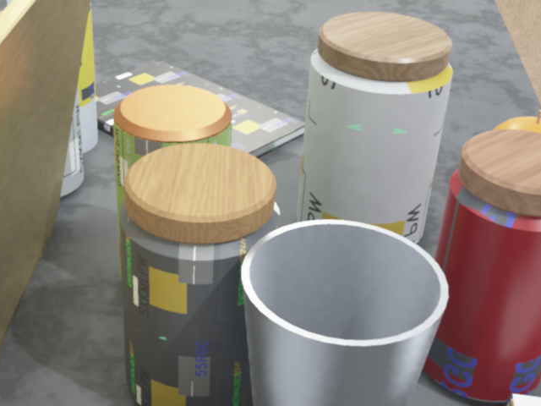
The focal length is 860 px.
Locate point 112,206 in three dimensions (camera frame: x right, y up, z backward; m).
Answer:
(-0.113, -0.003, -0.607)

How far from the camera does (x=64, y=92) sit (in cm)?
48.3

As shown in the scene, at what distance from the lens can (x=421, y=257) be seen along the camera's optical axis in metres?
0.38

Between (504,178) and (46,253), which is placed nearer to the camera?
(504,178)

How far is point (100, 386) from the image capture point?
0.46 metres

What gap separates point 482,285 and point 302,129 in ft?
1.05

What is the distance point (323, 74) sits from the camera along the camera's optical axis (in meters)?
0.52

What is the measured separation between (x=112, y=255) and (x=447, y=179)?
0.27 metres

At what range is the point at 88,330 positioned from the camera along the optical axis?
49.4 cm

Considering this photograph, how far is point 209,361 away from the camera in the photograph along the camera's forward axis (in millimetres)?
409

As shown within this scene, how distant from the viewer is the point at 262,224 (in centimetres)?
39.0

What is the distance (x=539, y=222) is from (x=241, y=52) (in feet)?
1.68

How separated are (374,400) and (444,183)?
1.114ft

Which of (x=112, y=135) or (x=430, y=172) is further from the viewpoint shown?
(x=112, y=135)

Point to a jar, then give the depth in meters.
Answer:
(190,271), 0.380 meters

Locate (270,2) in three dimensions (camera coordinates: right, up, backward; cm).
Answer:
(-0.1, 23.3, -99.6)

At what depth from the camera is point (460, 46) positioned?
0.91 m
